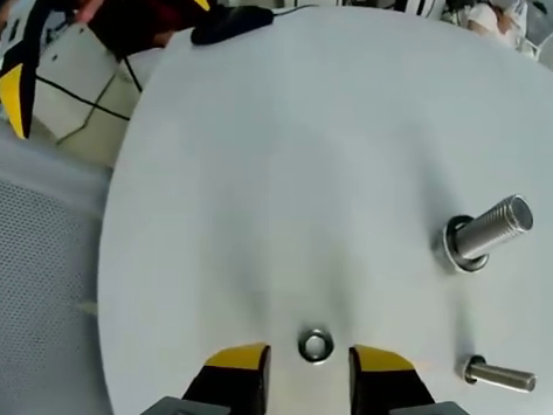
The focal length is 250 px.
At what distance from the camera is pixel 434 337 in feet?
0.347

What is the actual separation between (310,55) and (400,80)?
0.092 meters

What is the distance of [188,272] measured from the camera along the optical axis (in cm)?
14.2

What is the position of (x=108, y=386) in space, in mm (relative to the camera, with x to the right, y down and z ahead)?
(-130, 123, 114)

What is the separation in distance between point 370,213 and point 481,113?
17.9 cm

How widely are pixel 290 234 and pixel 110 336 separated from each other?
0.148m

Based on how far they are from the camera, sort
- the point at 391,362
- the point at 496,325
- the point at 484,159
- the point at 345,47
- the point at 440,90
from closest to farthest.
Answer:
the point at 391,362
the point at 496,325
the point at 484,159
the point at 440,90
the point at 345,47

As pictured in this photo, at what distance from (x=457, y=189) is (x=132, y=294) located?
23.7 cm

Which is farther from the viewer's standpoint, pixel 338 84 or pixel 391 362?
pixel 338 84

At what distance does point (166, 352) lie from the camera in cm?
12.2

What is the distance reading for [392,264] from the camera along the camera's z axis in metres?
0.128

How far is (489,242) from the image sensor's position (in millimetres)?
84

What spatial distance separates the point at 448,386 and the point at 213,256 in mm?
165

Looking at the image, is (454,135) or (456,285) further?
(454,135)

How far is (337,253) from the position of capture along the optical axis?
0.135 m

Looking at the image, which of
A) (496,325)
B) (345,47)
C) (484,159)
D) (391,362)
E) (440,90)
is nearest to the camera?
(391,362)

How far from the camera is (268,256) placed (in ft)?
0.458

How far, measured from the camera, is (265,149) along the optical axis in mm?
172

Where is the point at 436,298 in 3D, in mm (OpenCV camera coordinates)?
(93, 51, 115)

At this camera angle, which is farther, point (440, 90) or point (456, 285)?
point (440, 90)

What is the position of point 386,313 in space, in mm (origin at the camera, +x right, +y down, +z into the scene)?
(60, 57, 117)

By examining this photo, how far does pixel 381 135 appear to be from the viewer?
167 mm

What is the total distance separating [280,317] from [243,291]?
2.5 cm
